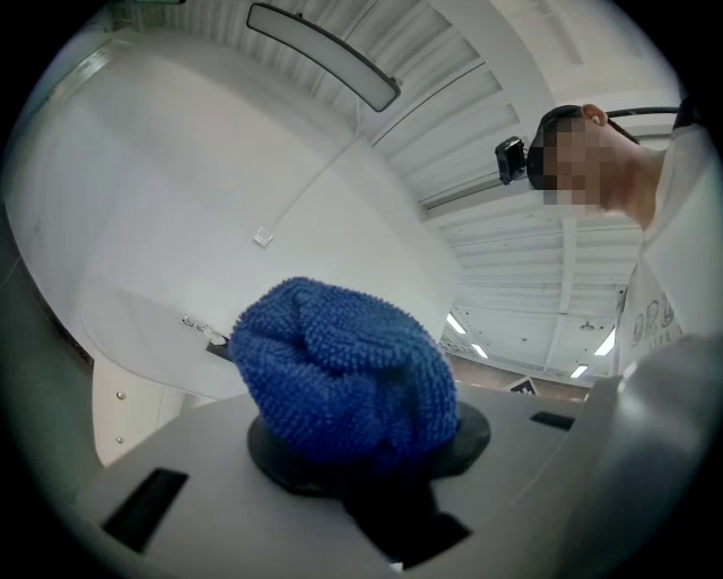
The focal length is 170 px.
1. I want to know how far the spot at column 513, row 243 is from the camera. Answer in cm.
137 centimetres
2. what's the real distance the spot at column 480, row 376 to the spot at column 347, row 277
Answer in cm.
542 centimetres
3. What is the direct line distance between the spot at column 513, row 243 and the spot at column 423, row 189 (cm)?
108 centimetres
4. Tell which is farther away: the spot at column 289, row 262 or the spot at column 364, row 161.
The spot at column 364, row 161
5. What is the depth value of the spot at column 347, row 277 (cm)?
118 centimetres
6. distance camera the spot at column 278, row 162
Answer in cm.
90 centimetres
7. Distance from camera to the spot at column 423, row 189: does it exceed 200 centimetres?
No
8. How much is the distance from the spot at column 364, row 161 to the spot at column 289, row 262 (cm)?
106 centimetres
